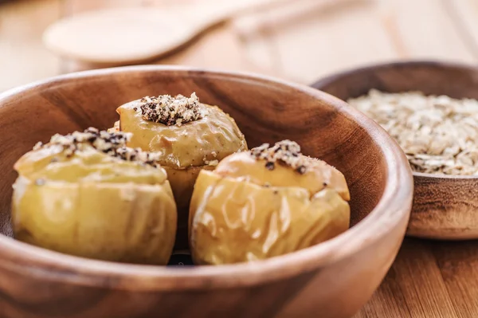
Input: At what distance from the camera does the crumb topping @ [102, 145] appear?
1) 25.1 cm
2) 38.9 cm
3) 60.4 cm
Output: 2)
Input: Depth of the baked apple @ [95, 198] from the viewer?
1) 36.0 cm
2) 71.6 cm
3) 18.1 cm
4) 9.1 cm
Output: 1)
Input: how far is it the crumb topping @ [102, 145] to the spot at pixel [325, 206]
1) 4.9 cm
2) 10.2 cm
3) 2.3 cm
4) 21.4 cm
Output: 2)
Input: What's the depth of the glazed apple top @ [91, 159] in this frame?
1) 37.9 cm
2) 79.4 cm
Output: 1)
